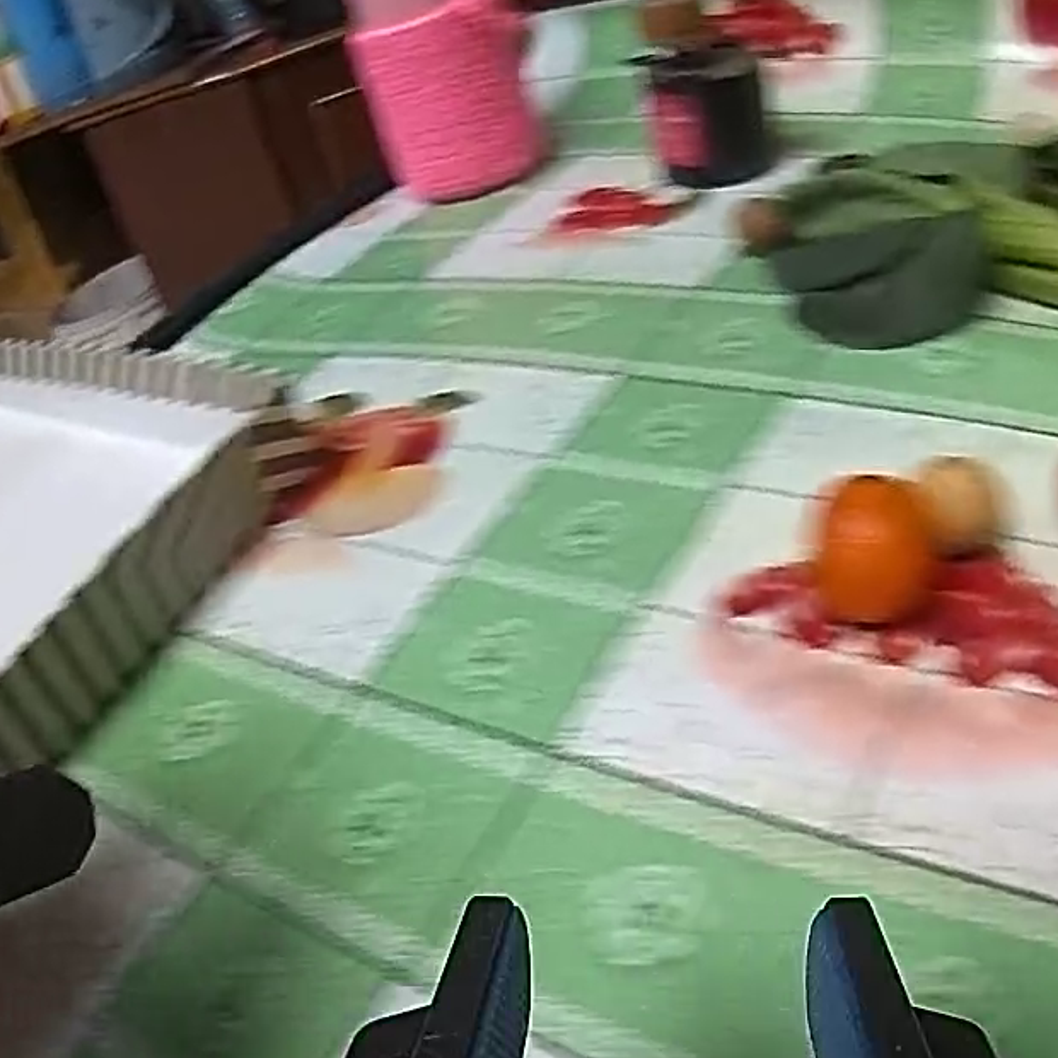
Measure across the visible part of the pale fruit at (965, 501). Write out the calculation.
Real size ≈ 2.4 cm
Edge pixels: (947, 455), (985, 552)
Size in the image = √((985 - 947)² + (552 - 455)²) = 104 px
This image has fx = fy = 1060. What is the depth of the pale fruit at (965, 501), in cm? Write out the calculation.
Distance = focal length × real size / size in the image = 1060 × 2.4 / 104 = 24.5 cm
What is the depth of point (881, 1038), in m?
0.091
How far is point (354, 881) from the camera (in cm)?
21.5
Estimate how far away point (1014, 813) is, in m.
0.197
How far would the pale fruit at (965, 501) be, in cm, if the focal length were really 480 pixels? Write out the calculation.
Distance = focal length × real size / size in the image = 480 × 2.4 / 104 = 11.1 cm
